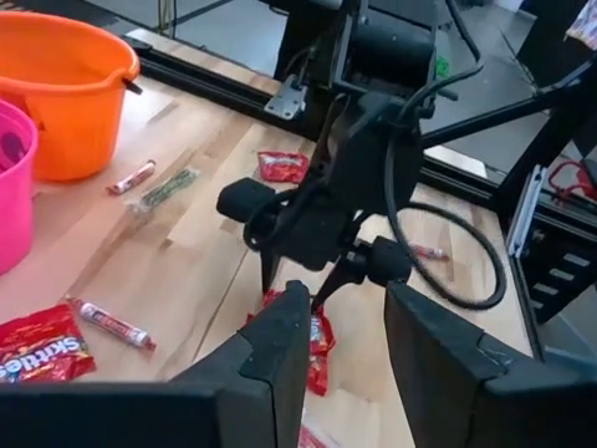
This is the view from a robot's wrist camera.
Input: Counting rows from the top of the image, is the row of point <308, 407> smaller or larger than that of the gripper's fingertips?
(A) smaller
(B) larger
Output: (B)
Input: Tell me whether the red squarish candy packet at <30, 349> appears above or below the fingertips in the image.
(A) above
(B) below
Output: (B)
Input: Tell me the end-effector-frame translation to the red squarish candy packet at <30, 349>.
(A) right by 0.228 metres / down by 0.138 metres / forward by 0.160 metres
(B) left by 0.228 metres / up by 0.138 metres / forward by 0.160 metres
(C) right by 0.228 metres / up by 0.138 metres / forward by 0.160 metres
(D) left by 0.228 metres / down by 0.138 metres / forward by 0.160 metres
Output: (D)
